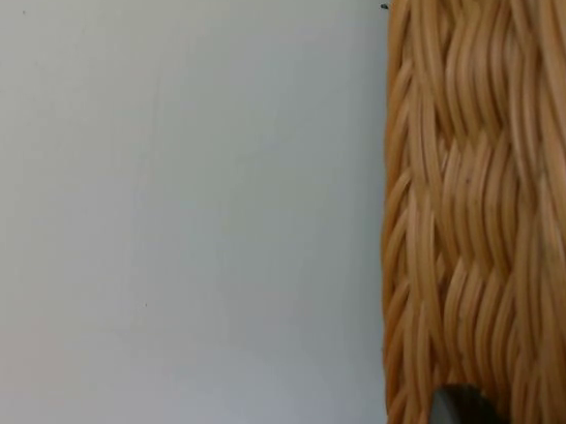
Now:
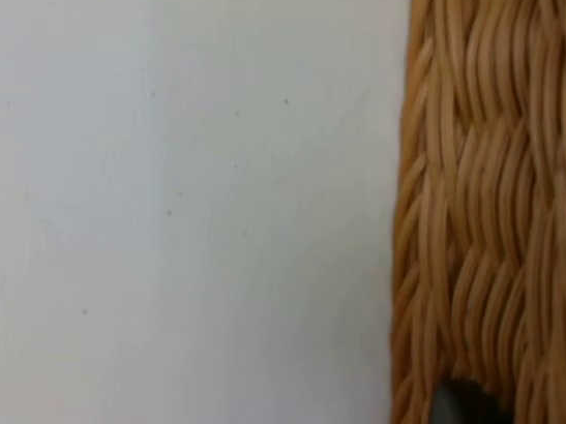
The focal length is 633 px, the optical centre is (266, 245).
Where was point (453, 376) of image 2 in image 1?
moved
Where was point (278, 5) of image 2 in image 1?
out of view
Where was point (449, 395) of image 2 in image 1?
on the gripper
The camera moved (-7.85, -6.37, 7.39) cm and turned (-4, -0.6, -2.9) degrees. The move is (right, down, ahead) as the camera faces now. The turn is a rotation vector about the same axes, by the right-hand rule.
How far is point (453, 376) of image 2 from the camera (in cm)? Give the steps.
Same point in image 1: it moved, so can't triangulate
Estimated depth ≈ 12.6 cm
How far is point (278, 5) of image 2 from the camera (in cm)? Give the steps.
Same point in image 1: out of view, so can't triangulate
Estimated depth ≈ 13.5 cm
